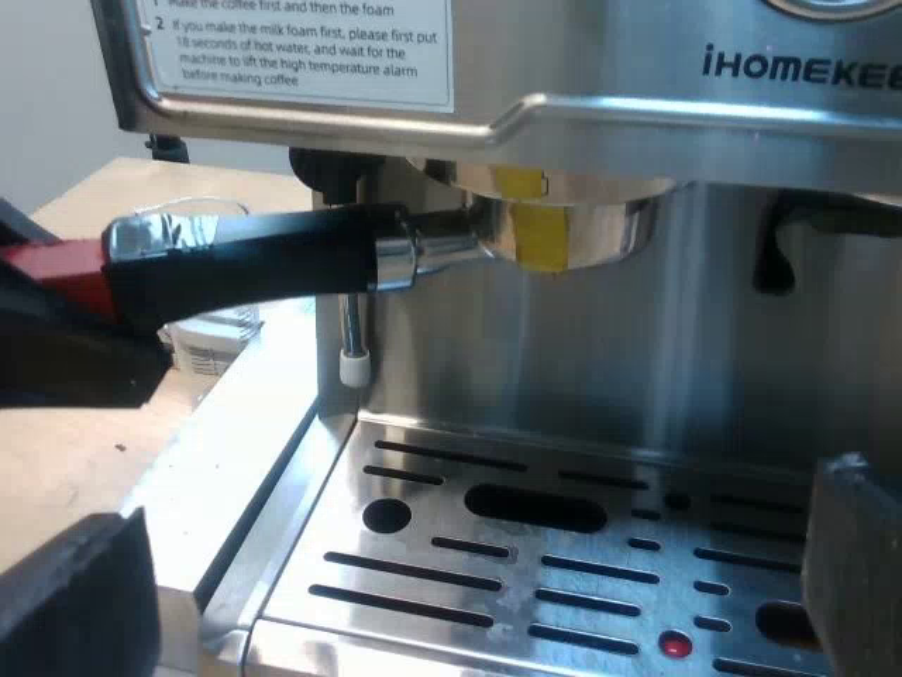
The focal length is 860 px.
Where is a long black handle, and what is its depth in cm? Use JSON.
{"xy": [174, 268], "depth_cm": 23.0}
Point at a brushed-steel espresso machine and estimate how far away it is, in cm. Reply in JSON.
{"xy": [546, 471], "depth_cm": 35.4}
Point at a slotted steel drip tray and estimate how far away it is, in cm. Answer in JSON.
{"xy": [471, 550], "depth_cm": 32.0}
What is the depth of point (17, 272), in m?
0.231
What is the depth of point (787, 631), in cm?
29.6
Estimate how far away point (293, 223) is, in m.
0.248
